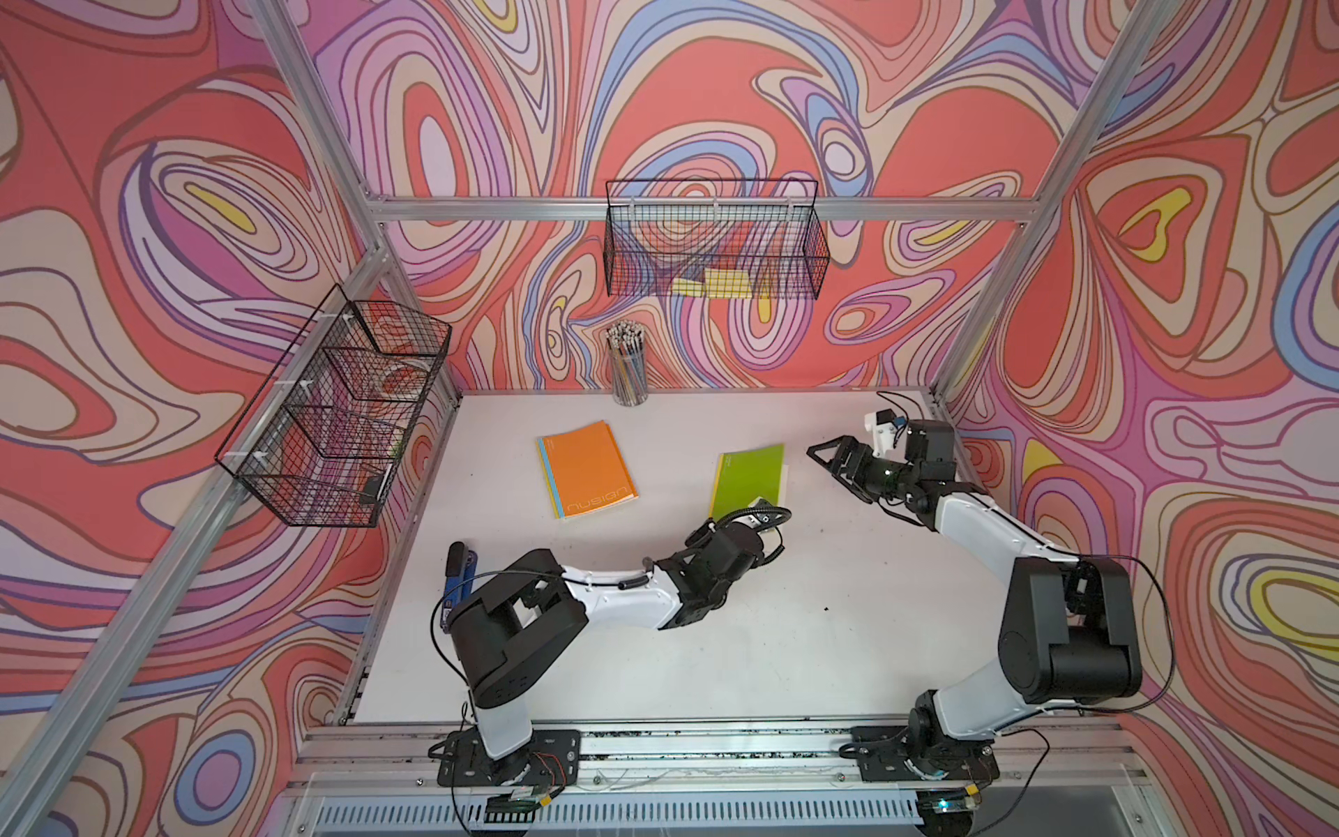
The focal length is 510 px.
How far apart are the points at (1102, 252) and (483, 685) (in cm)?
103.4
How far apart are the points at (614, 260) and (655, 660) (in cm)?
69.8
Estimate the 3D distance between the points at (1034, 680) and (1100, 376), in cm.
57.3
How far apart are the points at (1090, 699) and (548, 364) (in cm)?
108.1
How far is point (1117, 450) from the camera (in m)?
0.769
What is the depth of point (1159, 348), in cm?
70.1
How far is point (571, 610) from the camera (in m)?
0.480
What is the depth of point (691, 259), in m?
1.014
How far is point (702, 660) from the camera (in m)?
0.844
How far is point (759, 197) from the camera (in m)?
0.923
